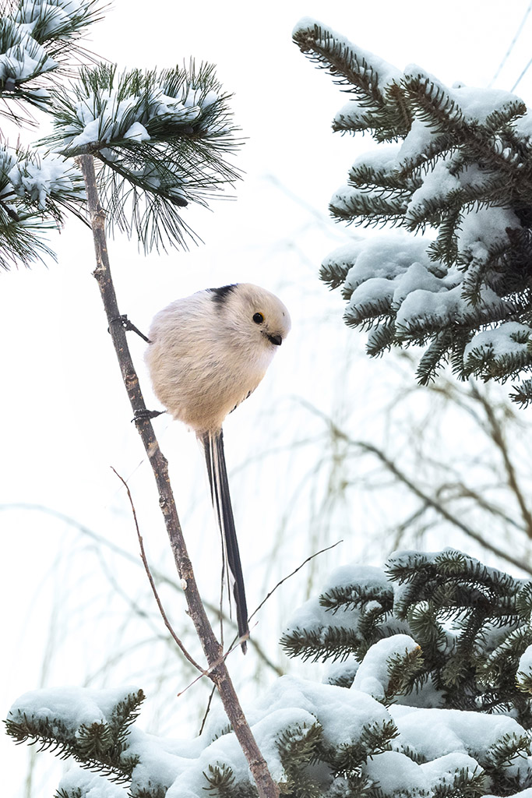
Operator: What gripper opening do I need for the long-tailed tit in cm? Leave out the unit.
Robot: 4.5
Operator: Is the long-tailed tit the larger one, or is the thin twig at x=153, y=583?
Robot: long-tailed tit
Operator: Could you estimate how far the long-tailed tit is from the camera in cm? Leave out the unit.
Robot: 48.6
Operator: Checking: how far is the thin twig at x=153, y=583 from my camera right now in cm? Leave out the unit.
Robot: 40.3
